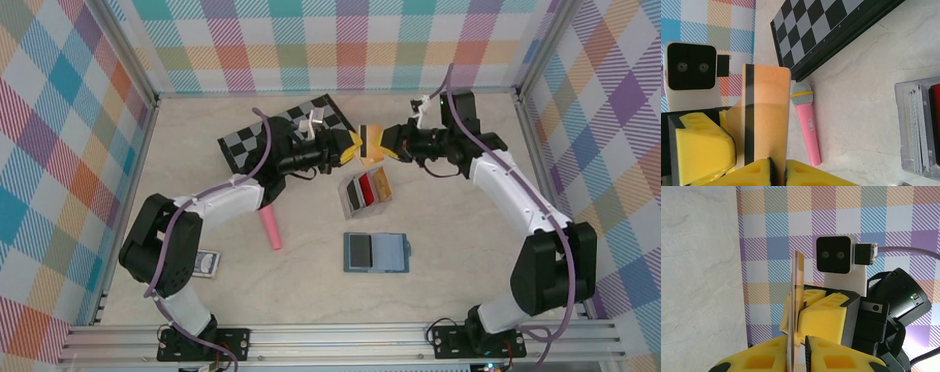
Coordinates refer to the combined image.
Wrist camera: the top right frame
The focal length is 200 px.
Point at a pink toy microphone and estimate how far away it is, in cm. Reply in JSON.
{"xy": [807, 129], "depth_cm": 42.0}
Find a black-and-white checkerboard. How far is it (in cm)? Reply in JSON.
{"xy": [843, 13], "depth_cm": 31.4}
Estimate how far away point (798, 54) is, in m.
0.422
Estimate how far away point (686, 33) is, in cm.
69.0
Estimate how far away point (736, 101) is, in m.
0.802
